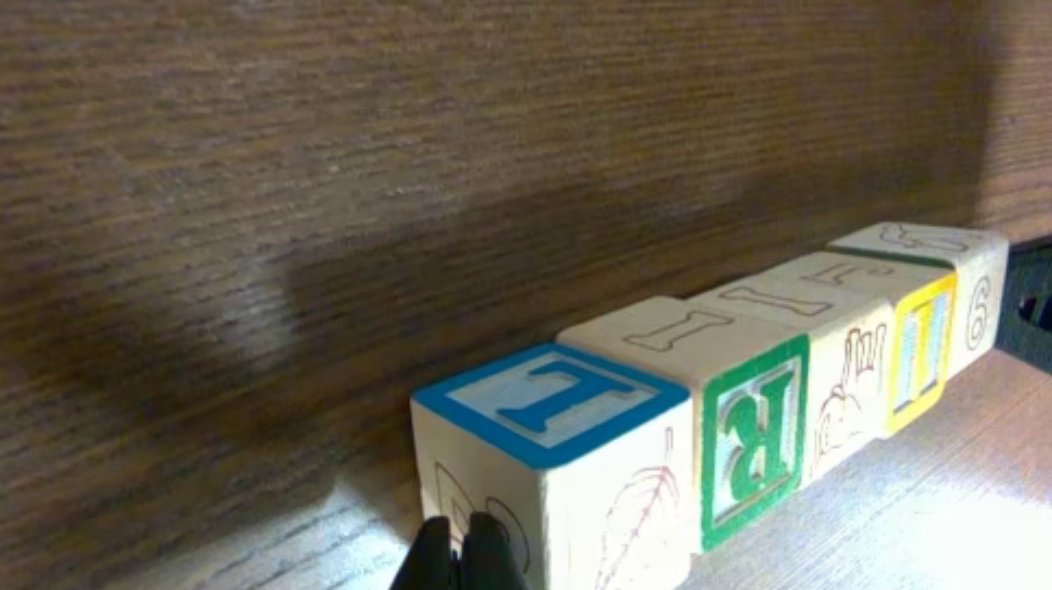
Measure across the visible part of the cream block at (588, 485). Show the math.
Actual span ≈ 4.4 cm
Edge pixels: (472, 371), (683, 578)
Span in pixels = √((683 − 472)² + (578 − 371)²) = 296 px
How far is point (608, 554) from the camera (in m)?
0.093
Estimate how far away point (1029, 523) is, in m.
0.348
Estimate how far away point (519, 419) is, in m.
0.096
